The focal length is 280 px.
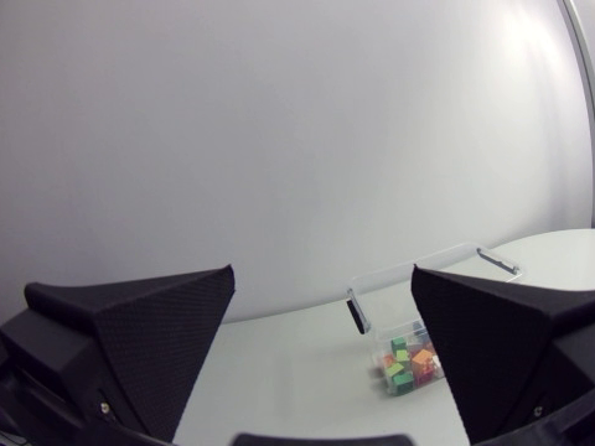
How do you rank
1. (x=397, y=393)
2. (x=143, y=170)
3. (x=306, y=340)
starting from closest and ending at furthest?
(x=397, y=393)
(x=306, y=340)
(x=143, y=170)

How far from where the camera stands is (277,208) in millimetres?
729

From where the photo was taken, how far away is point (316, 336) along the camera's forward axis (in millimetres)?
635

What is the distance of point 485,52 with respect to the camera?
0.66 metres

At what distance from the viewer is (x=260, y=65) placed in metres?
0.64

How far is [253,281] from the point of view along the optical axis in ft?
2.52

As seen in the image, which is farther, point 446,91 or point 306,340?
point 446,91

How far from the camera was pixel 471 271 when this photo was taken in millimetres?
497

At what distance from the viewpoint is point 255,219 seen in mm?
731

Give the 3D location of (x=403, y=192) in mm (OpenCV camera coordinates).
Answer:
(295, -83, 741)

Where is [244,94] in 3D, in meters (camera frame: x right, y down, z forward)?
(-0.141, -0.326, 0.659)

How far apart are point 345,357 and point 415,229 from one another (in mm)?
427

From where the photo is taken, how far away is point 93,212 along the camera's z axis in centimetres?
69.3

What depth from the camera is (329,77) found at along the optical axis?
2.171 feet

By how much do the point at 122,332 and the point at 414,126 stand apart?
80.2 cm

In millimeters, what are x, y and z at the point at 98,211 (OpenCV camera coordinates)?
(-602, -23, 694)

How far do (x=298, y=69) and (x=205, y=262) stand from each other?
1.879 feet

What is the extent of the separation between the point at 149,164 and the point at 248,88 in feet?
1.10

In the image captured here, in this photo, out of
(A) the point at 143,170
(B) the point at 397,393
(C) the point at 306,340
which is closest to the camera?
(B) the point at 397,393

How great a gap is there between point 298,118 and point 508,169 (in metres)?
0.73

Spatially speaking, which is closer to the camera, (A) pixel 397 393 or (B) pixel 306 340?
(A) pixel 397 393

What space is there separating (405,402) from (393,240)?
1.565ft

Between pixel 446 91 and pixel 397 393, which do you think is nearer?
pixel 397 393
